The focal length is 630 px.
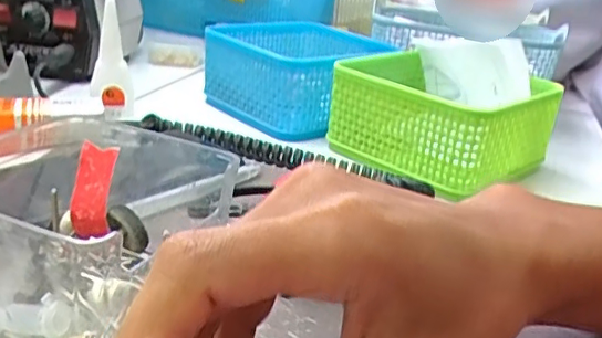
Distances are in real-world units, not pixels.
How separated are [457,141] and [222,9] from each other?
0.44 m

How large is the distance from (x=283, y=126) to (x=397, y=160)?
0.09m

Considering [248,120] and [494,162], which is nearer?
[494,162]

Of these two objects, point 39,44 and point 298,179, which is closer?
point 298,179

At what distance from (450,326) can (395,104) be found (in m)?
0.26

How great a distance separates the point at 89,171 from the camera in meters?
0.29

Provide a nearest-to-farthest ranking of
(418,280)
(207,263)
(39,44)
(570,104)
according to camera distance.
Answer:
(207,263) < (418,280) < (39,44) < (570,104)

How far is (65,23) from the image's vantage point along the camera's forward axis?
534 millimetres

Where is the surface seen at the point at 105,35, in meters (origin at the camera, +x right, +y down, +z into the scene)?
(-0.143, -0.097, 0.461)

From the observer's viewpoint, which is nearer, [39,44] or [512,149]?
[512,149]

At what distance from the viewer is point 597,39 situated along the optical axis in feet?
2.18

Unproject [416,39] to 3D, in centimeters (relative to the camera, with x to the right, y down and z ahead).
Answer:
(9.5, -10.7, 51.9)

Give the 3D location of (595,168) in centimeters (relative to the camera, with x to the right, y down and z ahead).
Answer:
(23.9, 0.0, 51.1)

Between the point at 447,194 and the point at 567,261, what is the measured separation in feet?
0.64

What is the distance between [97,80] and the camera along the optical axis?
0.47m

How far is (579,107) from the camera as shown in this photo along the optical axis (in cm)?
66.8

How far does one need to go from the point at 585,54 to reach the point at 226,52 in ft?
1.35

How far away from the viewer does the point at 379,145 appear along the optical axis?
43.9cm

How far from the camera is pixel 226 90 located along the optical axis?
516mm

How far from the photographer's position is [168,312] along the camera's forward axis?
143 mm

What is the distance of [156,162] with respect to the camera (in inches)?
11.40

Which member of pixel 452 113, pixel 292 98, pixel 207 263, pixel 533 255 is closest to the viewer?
pixel 207 263

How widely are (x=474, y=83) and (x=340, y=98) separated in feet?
0.40
